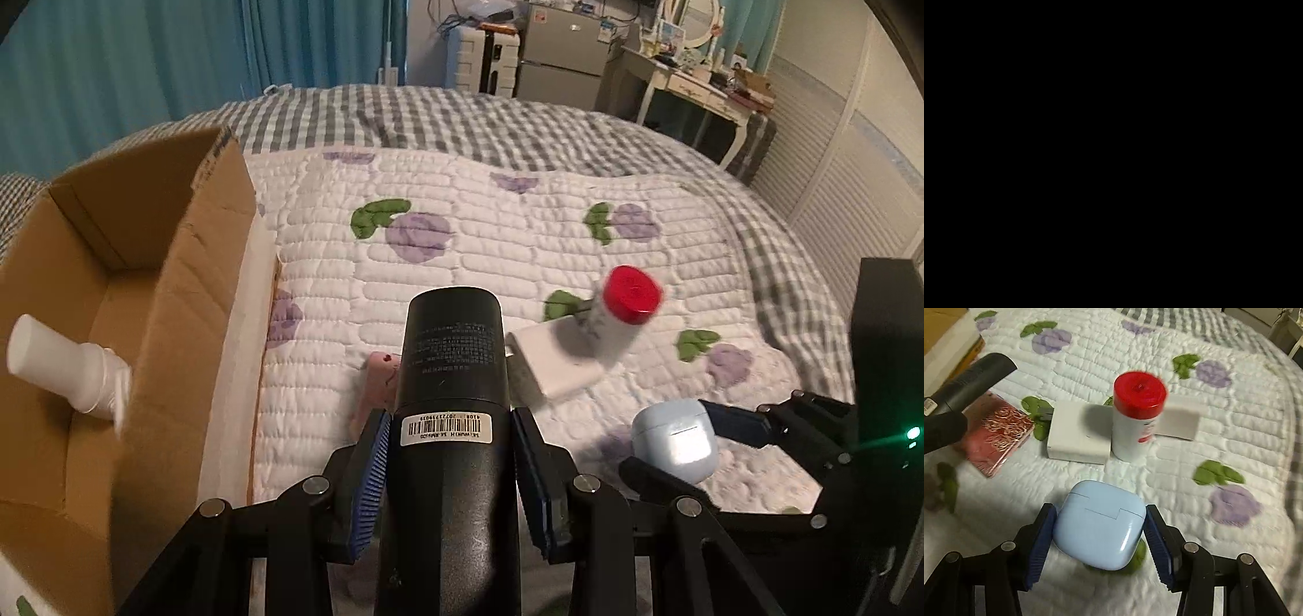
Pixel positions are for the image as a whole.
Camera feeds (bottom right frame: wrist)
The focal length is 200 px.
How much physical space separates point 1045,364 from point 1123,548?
0.195 m

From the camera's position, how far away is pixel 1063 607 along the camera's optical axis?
0.117 m

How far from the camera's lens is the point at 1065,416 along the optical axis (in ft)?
0.522

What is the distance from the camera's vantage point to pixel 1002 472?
0.495 ft

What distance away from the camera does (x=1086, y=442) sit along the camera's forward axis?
0.506 ft

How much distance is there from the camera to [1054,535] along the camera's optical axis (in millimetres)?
100

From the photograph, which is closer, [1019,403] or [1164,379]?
[1019,403]

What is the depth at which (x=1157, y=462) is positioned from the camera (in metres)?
0.175

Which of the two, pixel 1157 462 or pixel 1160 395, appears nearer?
pixel 1160 395

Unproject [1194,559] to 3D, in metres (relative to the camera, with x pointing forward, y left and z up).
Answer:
(0.069, -0.033, -0.039)

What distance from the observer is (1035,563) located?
0.074m

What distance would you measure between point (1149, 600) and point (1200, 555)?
76mm

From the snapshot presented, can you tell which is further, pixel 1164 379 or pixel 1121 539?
pixel 1164 379

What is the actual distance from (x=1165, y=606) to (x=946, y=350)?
313 millimetres

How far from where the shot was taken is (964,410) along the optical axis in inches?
6.05

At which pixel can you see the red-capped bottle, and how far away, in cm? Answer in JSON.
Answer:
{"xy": [1138, 414], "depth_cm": 12.5}

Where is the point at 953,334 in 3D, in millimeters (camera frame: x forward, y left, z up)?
(131, 174, 141)

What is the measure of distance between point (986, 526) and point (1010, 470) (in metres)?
0.052
